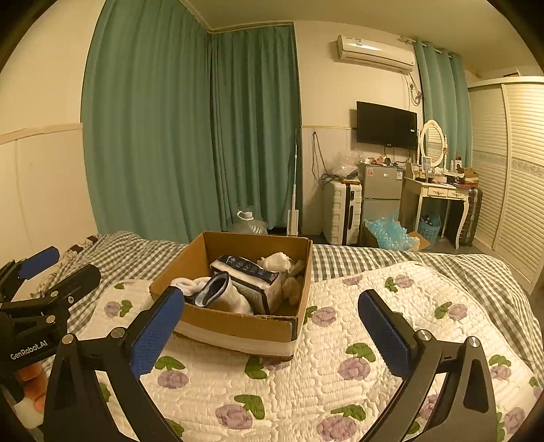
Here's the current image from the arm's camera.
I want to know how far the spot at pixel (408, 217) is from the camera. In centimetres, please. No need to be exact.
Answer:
The range from the camera to the spot at pixel (408, 217) is 184 cm.
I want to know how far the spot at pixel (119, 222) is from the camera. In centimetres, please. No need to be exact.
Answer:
The range from the camera to the spot at pixel (119, 222) is 85 cm.
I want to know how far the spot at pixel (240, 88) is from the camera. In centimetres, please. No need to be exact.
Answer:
The range from the camera to the spot at pixel (240, 88) is 182 cm.
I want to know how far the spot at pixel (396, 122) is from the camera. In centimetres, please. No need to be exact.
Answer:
The range from the camera to the spot at pixel (396, 122) is 166 cm.
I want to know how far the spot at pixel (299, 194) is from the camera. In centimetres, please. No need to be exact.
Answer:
The range from the camera to the spot at pixel (299, 194) is 212 cm.
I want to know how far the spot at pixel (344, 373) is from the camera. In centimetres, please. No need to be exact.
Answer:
The range from the camera to the spot at pixel (344, 373) is 23 cm.
